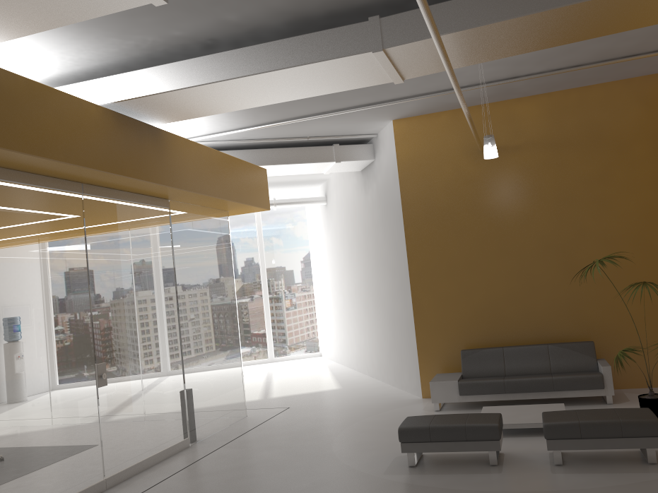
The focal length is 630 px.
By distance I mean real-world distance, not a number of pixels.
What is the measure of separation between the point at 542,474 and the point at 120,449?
174 inches

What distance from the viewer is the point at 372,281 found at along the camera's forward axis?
12.1 meters

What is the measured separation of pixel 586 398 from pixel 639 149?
3.68 m

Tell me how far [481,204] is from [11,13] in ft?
22.9

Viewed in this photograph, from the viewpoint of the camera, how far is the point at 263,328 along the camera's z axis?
1749 cm

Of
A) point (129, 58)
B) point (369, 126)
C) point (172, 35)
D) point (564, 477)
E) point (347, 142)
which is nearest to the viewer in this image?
point (564, 477)

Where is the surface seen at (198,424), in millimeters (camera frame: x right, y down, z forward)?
(-1770, 2417, 8495)

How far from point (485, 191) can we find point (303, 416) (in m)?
4.43

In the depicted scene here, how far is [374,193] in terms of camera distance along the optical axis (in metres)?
11.5

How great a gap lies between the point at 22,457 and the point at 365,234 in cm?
779

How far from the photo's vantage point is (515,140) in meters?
9.60

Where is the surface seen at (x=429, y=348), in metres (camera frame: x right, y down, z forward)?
(1.59, 1.62, 9.88)

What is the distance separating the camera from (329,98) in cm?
871

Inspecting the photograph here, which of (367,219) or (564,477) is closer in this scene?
(564,477)

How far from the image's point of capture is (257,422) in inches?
368

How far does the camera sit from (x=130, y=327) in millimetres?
7358

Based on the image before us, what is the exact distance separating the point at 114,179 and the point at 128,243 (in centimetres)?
96

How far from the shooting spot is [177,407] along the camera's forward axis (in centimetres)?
810

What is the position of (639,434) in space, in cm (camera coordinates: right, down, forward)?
(281, 170, 561)

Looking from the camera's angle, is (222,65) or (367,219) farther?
(367,219)

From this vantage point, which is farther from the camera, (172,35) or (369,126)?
(369,126)

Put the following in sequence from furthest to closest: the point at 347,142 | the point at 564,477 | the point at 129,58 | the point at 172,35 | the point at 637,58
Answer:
the point at 347,142 > the point at 637,58 > the point at 129,58 > the point at 172,35 > the point at 564,477

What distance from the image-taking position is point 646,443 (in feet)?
18.4
